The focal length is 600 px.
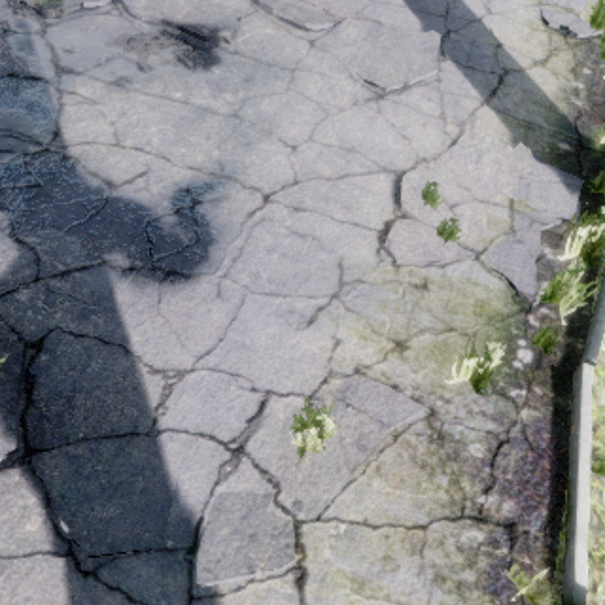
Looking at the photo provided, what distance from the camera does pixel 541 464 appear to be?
3.47 m

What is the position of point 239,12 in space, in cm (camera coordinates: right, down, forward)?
(-56, -270, 593)

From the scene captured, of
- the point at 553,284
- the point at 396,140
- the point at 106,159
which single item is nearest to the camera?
the point at 553,284

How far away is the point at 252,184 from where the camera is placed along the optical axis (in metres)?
4.67

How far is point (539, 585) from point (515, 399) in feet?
3.65

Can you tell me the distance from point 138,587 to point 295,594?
2.56ft

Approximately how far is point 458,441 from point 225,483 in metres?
1.38

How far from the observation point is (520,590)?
9.88ft

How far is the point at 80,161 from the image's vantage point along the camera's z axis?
4.69 m

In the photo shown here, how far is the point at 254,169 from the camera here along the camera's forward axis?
476cm

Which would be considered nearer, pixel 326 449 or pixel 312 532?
pixel 312 532

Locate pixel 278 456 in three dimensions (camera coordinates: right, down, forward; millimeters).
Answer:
(-121, 890, 3440)

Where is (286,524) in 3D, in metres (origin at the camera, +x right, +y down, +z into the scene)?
(-0.07, 1.19, 3.18)

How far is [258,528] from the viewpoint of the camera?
3.16 m

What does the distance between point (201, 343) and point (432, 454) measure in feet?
5.17

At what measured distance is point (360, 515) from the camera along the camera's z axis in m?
3.26

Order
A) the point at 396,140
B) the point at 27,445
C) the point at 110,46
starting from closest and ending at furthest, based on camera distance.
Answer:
the point at 27,445 → the point at 396,140 → the point at 110,46

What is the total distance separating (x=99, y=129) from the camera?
490 cm

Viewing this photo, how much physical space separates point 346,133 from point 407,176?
2.38ft

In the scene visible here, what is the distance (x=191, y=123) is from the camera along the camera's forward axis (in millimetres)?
5008

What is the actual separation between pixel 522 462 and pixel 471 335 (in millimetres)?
912

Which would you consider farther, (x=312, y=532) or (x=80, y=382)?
(x=80, y=382)

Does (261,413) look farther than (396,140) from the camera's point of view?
No
